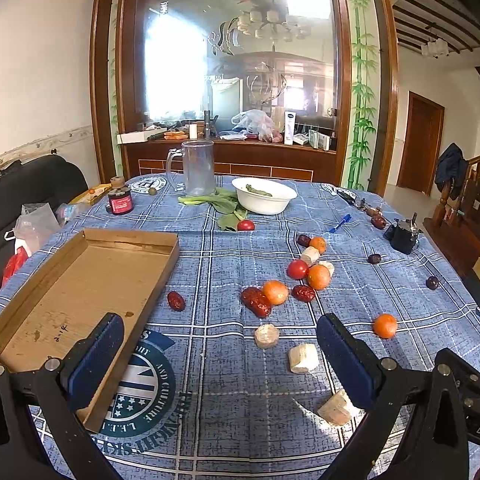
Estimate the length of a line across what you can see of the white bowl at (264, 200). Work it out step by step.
Actual size ≈ 12.6 cm
Opposite edges: (234, 189), (289, 203)
Size in the image = √((289 − 234)² + (203 − 189)²) = 57 px
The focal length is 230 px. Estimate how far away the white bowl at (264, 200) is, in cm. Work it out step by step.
Distance = focal length × actual size ÷ size in the image = 230 × 12.6 ÷ 57 = 50.8 cm
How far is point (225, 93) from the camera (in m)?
1.058
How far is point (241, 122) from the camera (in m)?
1.075
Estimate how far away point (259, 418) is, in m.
0.164
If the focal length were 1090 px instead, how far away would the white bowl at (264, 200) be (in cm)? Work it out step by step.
Distance = focal length × actual size ÷ size in the image = 1090 × 12.6 ÷ 57 = 240.9 cm
